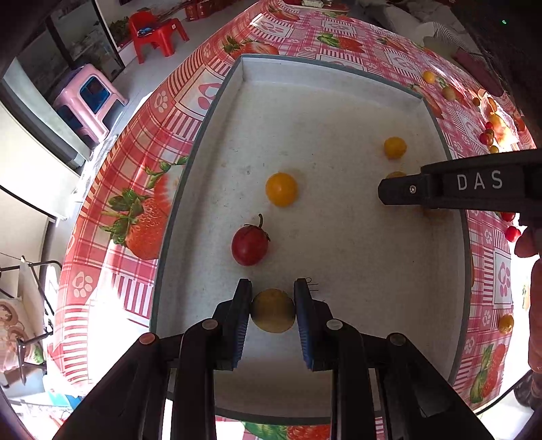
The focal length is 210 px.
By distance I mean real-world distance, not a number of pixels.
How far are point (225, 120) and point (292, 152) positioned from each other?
6.5 cm

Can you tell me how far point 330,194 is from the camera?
14.8 cm

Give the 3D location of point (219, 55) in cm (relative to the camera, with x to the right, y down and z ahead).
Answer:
(-6.3, -20.8, 17.5)

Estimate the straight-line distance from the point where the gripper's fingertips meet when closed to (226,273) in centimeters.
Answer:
3.1

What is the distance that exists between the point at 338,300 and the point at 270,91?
0.668 feet

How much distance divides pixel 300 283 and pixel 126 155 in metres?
0.145

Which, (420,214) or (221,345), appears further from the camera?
(420,214)

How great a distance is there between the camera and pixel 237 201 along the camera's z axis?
14.6 cm

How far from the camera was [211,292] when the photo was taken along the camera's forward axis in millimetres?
129

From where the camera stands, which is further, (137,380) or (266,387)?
(266,387)

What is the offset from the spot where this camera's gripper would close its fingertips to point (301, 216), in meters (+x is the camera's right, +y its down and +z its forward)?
(0.020, -0.045, 0.012)

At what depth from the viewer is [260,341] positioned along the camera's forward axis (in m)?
0.121

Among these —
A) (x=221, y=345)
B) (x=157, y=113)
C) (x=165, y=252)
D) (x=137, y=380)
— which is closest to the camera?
(x=137, y=380)

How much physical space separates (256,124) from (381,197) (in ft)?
0.397

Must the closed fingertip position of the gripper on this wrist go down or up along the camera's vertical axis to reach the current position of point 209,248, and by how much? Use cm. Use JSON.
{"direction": "up", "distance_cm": 2.3}

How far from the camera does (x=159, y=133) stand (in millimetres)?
139

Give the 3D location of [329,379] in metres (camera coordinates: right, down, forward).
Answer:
(0.038, 0.101, 0.113)

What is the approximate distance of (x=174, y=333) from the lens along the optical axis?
11.7cm

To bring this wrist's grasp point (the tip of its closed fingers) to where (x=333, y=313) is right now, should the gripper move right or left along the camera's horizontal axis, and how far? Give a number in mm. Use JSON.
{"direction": "right", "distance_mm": 39}

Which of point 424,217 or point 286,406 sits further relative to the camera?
point 424,217

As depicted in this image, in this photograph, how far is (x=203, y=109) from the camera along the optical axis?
6.54 inches

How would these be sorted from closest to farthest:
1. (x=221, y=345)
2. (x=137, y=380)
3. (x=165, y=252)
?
(x=137, y=380) → (x=221, y=345) → (x=165, y=252)

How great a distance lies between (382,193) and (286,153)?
8.1 centimetres

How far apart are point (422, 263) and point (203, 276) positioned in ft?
0.547

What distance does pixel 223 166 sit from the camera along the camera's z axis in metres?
0.154

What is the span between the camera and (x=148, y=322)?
0.121 metres

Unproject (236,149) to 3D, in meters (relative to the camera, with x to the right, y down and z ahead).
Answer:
(-0.030, -0.067, 0.159)
